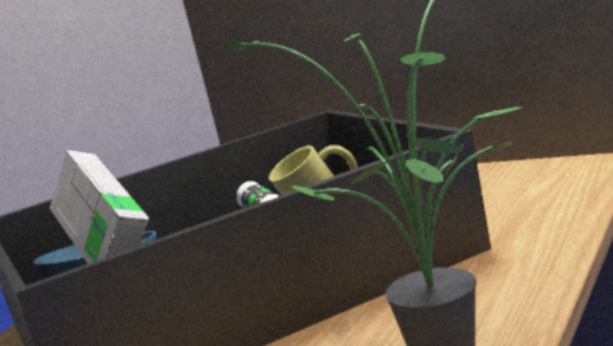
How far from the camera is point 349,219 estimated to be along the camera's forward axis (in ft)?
3.448

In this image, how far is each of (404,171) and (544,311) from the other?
0.252 meters

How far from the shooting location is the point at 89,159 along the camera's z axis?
1.142 m

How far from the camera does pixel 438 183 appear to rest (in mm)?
1103

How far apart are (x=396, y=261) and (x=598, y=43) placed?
0.577m

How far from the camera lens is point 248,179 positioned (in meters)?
1.406

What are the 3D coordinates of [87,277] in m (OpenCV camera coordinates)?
(-0.238, 0.113, 0.914)

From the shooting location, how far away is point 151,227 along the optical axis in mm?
1343

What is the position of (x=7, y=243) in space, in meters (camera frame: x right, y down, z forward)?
(-0.443, 0.105, 1.247)

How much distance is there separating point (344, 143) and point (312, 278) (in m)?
0.435

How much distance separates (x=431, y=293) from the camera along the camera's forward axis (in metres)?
0.858

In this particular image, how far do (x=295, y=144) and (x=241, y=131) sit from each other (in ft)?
1.196

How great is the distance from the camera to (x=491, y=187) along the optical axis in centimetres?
141.2

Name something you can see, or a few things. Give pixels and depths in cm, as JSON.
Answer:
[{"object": "box", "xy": [95, 209], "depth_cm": 105.7}]

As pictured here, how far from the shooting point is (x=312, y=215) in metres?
1.027
